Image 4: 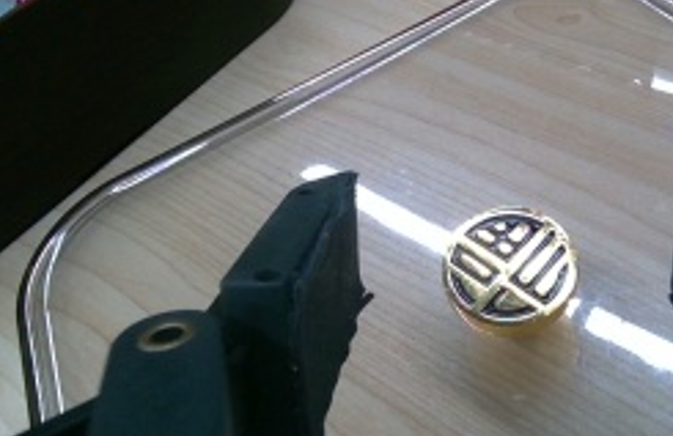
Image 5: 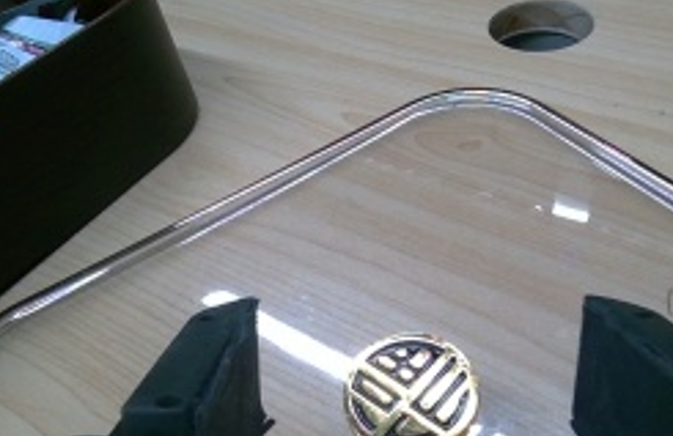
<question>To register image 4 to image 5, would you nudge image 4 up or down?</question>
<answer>down</answer>
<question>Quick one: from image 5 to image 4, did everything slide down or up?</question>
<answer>up</answer>
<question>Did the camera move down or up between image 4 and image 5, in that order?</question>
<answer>up</answer>
